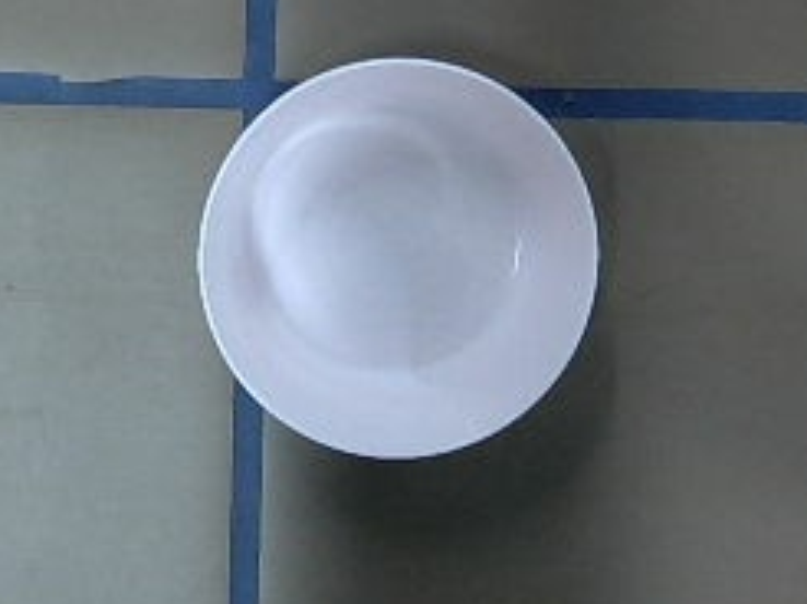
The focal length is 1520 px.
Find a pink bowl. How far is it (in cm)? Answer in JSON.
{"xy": [401, 257], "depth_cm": 49.5}
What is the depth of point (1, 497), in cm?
49.7
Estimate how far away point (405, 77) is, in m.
0.478
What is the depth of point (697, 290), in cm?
50.1
